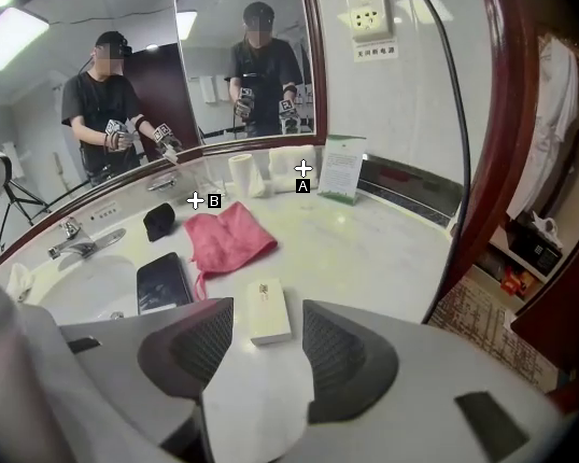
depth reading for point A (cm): 41.8
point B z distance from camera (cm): 42.9
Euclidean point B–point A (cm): 33.2
